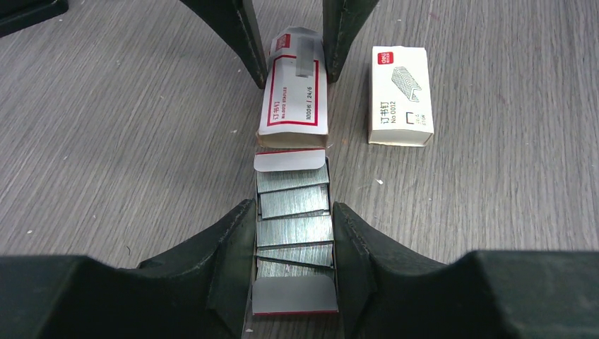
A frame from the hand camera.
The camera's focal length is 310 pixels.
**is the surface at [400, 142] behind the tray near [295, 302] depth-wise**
yes

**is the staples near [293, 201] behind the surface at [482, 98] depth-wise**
no

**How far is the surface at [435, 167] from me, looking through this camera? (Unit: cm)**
roughly 16.0 cm

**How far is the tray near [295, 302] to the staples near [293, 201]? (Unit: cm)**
roughly 4.4 cm

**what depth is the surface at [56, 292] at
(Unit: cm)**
roughly 3.1 cm

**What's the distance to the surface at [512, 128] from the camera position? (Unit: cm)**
roughly 16.5 cm

